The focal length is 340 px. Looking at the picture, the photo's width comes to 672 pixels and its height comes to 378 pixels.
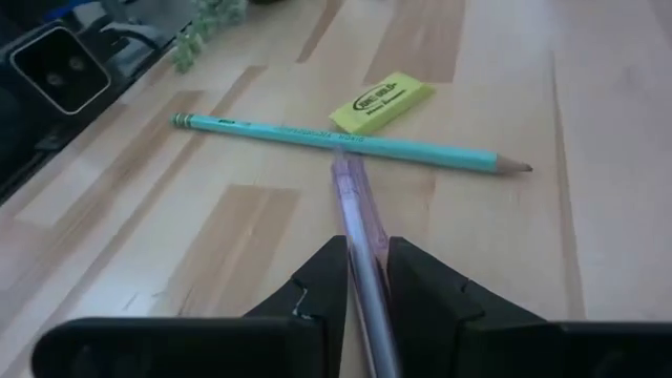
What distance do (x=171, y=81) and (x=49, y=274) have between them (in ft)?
0.387

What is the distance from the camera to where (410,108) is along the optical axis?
0.423ft

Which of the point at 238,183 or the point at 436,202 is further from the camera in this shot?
the point at 238,183

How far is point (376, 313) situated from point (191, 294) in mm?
55

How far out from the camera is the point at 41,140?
0.192m

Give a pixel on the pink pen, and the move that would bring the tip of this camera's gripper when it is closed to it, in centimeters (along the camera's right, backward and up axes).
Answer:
(356, 214), offset (-0.5, 0.9, 1.1)

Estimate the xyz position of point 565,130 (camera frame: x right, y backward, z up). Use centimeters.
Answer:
(6.7, -9.9, 1.7)

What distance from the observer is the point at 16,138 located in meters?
0.192

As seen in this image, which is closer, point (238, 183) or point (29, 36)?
point (238, 183)

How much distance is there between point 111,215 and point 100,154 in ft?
0.187

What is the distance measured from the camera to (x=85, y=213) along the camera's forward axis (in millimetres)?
129

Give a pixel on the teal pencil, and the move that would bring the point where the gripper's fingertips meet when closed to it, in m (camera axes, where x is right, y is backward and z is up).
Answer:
[347,142], offset (-0.007, -0.007, 0.035)

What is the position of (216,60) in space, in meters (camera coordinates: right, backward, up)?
(-0.068, -0.192, 0.074)

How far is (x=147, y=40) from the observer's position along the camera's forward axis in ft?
0.770

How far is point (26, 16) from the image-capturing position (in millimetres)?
196

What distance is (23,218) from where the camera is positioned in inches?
5.83

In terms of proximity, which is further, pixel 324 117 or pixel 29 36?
pixel 29 36

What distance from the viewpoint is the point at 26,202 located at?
155 mm

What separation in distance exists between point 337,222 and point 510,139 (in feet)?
0.189
